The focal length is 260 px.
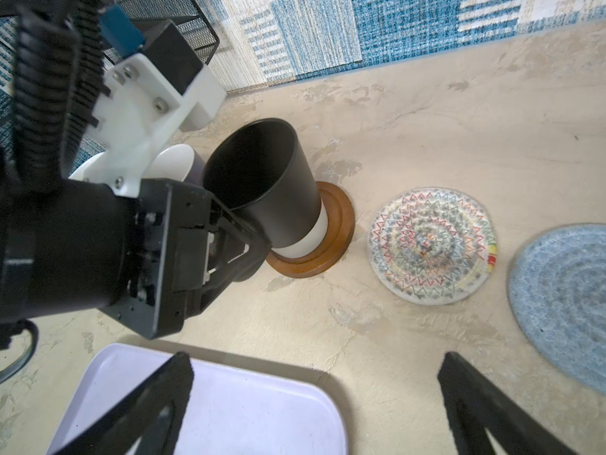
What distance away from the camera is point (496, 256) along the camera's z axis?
0.641ft

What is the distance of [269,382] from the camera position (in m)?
0.22

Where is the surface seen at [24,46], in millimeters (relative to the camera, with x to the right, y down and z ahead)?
(-83, -50, 80)

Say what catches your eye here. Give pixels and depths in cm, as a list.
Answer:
- brown coaster [336, 232]: 25.8 cm

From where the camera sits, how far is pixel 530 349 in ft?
0.54

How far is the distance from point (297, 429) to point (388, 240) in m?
0.16

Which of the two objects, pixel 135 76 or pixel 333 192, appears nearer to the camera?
pixel 135 76

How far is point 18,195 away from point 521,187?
31.8 cm

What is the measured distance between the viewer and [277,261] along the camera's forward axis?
0.890 feet

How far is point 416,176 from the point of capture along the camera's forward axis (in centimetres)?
26.3

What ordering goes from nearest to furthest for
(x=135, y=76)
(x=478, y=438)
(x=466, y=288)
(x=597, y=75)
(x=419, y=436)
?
(x=478, y=438) < (x=135, y=76) < (x=419, y=436) < (x=466, y=288) < (x=597, y=75)

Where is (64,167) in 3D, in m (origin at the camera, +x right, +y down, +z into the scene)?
(-0.097, -0.023, 0.109)

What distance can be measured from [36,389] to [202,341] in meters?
0.25

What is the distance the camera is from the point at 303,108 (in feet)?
1.33

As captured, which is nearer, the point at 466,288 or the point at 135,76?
the point at 135,76

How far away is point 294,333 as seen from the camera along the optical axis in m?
0.24

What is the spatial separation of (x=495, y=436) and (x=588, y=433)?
0.482 ft

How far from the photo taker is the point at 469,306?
0.19 meters
